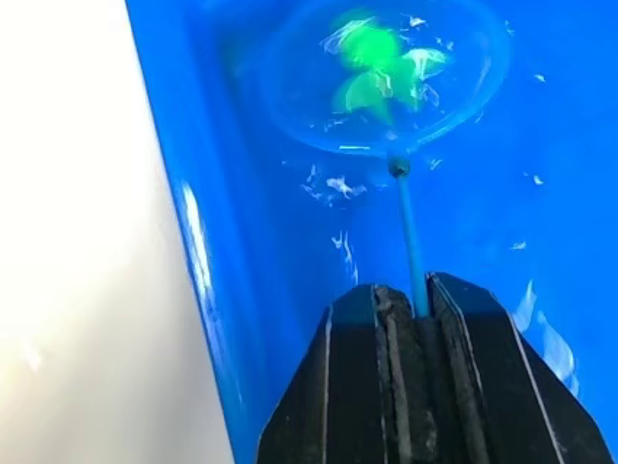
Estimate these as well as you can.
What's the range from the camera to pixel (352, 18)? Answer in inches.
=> 6.9 inches
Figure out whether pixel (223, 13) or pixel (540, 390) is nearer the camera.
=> pixel (540, 390)
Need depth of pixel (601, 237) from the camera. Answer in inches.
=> 6.4 inches
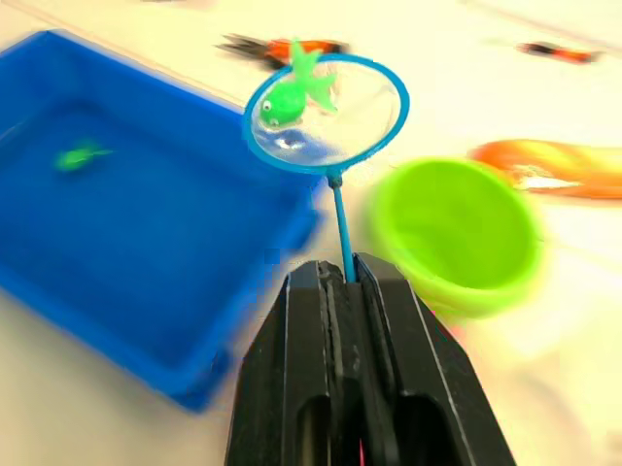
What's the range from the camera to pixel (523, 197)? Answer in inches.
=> 9.8 inches
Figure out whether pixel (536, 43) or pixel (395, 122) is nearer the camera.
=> pixel (395, 122)
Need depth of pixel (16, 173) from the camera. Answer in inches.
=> 12.6 inches
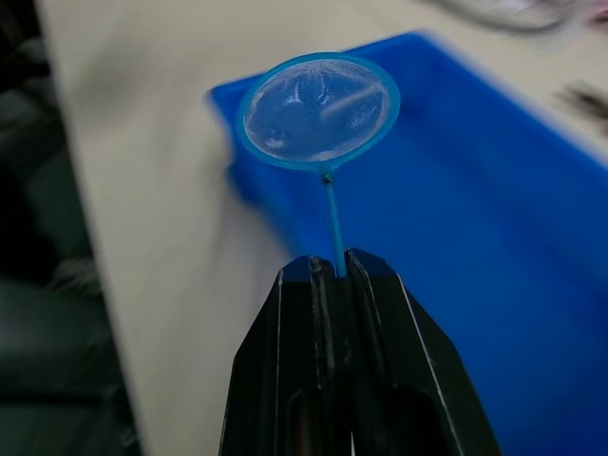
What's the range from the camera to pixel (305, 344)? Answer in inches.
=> 2.4 inches
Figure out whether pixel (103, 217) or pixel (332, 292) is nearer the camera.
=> pixel (332, 292)
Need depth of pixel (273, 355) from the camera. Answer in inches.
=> 2.4 inches
